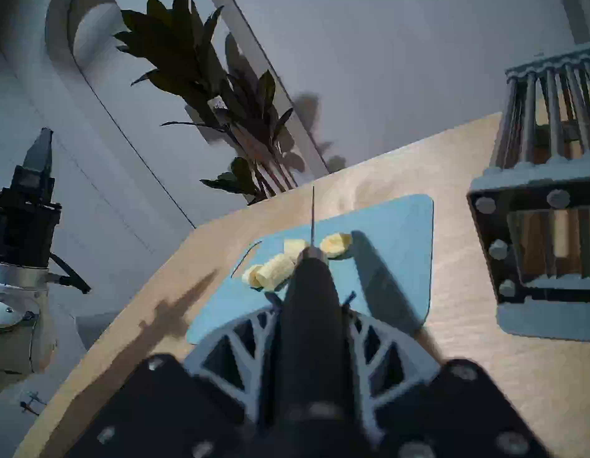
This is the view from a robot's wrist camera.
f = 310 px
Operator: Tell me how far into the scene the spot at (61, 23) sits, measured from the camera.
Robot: 171.4 centimeters
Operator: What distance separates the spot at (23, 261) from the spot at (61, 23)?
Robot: 238.8 centimeters
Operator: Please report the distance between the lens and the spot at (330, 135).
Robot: 169.7 centimeters
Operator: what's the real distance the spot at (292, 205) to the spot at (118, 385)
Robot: 35.7 centimeters
